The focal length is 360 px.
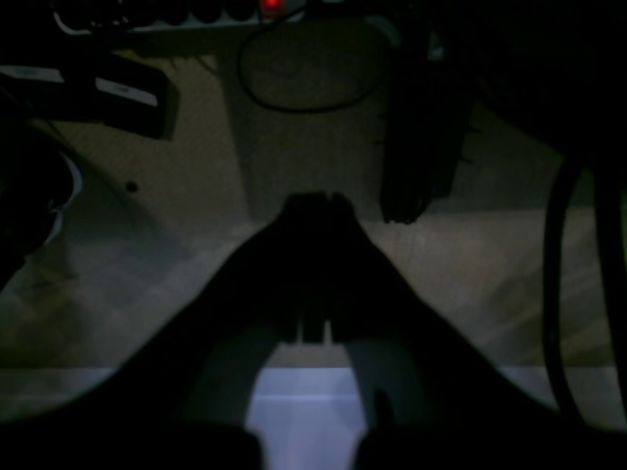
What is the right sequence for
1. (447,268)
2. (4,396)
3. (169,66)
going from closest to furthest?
(169,66)
(447,268)
(4,396)

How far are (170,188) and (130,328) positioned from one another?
1.794 feet

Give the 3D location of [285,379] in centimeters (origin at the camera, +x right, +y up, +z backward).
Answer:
(-9.2, -46.6, -113.6)

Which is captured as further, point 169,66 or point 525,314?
point 525,314

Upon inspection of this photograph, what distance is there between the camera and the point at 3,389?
1.153 meters

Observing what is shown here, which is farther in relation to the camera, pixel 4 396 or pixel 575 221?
pixel 4 396

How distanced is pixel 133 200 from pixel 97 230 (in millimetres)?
141

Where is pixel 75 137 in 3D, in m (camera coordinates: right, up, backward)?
(-0.432, 0.177, -0.636)

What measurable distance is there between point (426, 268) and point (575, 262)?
13.04 inches

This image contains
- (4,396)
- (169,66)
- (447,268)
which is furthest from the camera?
(4,396)

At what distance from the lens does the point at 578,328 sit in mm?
941

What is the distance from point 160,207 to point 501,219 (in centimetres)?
67.5

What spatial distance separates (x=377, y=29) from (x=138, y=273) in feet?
2.432

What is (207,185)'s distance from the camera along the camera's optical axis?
68.1cm

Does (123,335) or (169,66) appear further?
(123,335)

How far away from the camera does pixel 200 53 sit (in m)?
0.531

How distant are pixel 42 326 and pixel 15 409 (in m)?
0.338

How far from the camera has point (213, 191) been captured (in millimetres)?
689

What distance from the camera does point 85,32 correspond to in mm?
452

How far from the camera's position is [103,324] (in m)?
1.011

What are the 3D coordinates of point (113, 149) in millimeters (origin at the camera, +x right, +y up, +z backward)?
(-368, 158, -646)

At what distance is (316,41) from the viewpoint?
0.506 m

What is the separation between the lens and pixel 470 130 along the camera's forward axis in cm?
57.2
